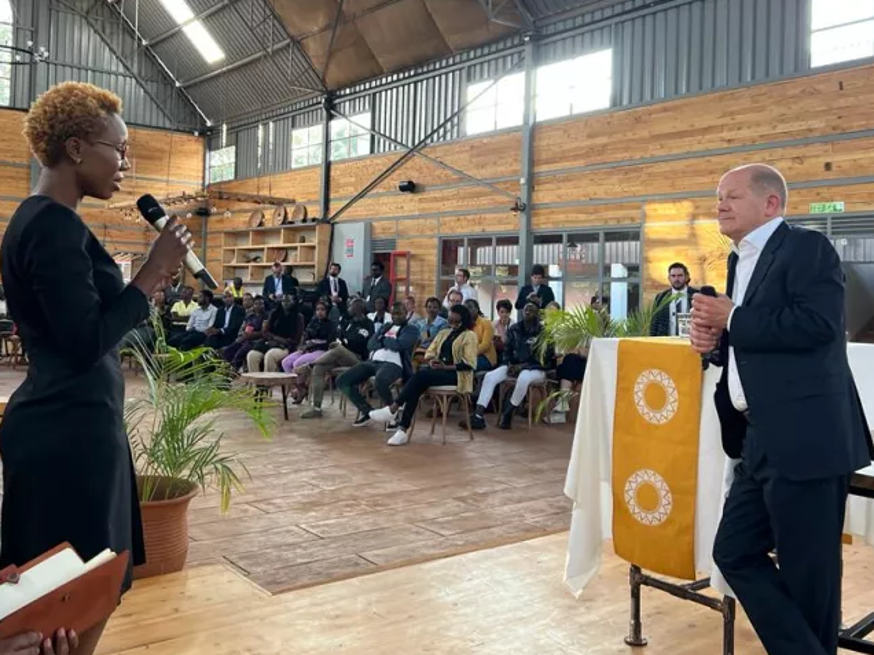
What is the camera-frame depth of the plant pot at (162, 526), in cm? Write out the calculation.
Edges: (195, 486), (136, 577)
Physical span across the view ~ 41.6 cm
Span in the image = sqrt((195 - 136)**2 + (577 - 486)**2) = 108 px
Focal length ~ 830 px
Distance = focal length * physical span / span in the image = 830 * 41.6 / 108 = 319.7 cm
